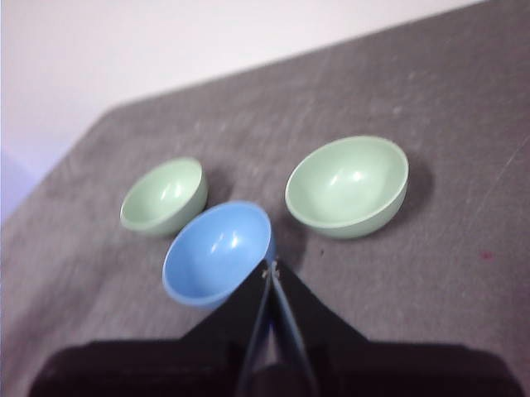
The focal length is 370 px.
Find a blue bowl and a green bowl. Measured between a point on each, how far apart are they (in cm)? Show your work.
Blue bowl: at (219, 247), depth ≈ 48.1 cm
Green bowl: at (344, 190), depth ≈ 46.5 cm
Difference in the image plane ≈ 17.4 cm
Depth difference = 48.1 − 46.5 = 1.6 cm
Distance = √(difference in the image plane² + depth difference²) = √(17.4² + 1.6²) = 17.5 cm
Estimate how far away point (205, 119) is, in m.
0.77
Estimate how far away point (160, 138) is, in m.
0.80
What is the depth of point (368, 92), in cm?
59.3
